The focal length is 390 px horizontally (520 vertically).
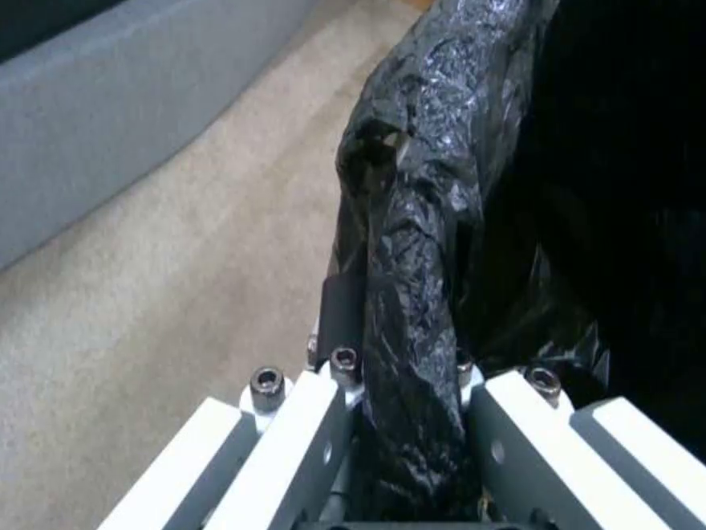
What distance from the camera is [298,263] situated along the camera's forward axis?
570 mm

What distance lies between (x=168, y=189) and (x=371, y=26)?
607 millimetres

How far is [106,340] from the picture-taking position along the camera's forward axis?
1.507 feet

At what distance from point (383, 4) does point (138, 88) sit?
713 millimetres

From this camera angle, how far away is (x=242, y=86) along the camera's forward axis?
71.3cm

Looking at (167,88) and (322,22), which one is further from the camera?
(322,22)

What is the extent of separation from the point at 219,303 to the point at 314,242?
6.23 inches

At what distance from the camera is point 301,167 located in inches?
26.35

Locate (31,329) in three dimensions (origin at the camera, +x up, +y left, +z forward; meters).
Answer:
(-0.057, 0.376, 0.447)

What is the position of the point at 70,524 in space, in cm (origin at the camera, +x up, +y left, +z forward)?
(-18.6, 27.0, 36.6)

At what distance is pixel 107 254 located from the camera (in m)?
0.513

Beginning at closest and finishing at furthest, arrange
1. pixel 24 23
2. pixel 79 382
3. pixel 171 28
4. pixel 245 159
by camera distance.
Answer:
pixel 24 23, pixel 79 382, pixel 171 28, pixel 245 159

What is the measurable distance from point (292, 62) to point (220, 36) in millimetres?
219

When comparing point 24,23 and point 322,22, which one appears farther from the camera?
point 322,22

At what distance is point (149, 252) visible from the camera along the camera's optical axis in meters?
0.528

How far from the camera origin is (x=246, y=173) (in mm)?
635

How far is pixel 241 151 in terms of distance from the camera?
657 mm

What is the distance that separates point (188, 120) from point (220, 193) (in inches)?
4.13

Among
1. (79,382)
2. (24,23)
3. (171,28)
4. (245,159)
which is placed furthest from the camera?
(245,159)

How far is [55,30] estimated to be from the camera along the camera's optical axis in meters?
0.407

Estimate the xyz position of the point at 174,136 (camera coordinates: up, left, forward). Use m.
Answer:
(0.150, 0.278, 0.602)

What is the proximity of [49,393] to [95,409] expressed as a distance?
5.2cm

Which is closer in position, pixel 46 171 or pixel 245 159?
pixel 46 171
